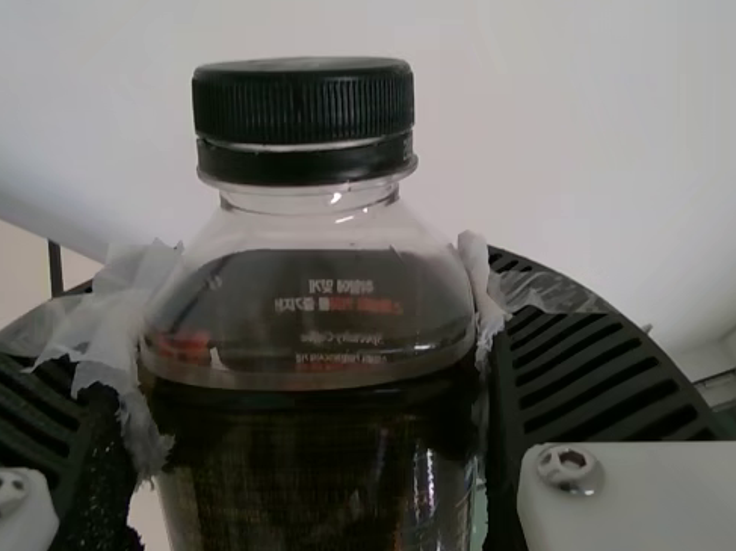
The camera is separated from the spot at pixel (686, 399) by 79 millimeters.
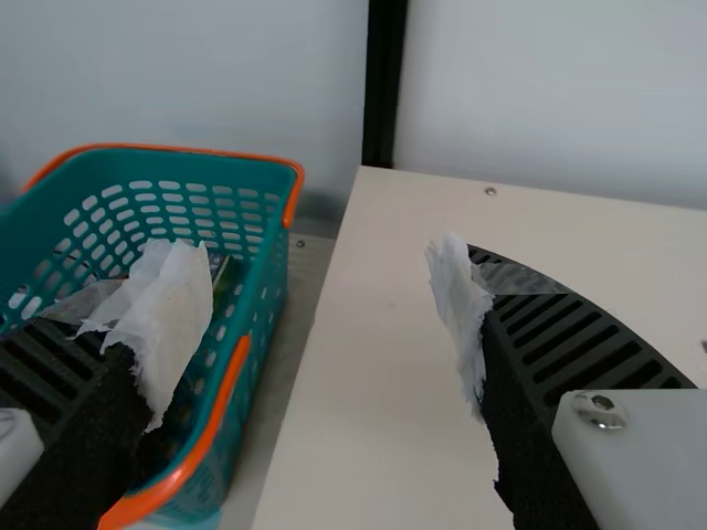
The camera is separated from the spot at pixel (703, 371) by 382 millimeters.
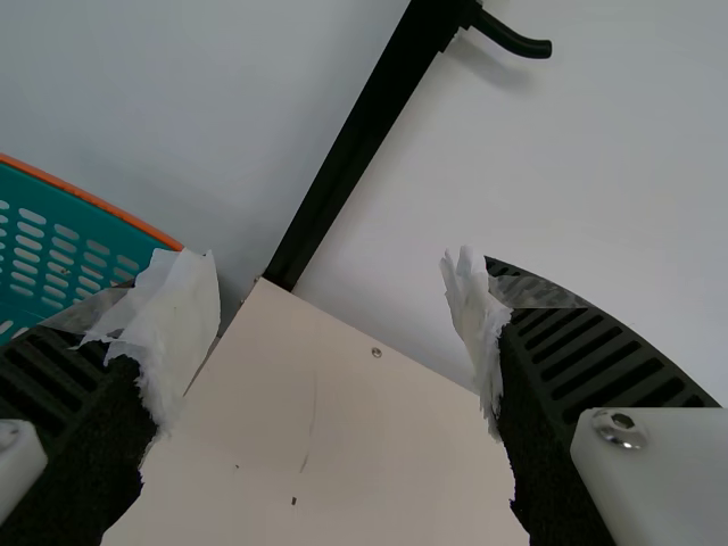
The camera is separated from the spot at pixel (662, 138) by 422 millimeters.
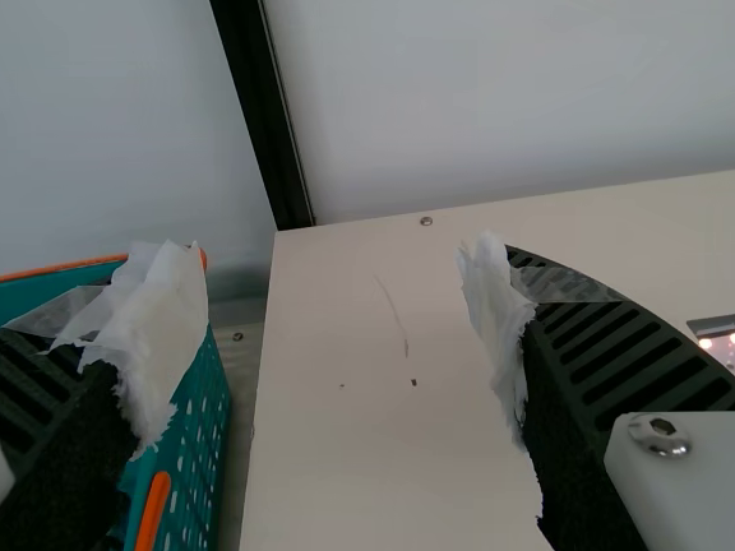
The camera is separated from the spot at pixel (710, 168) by 604 millimeters.
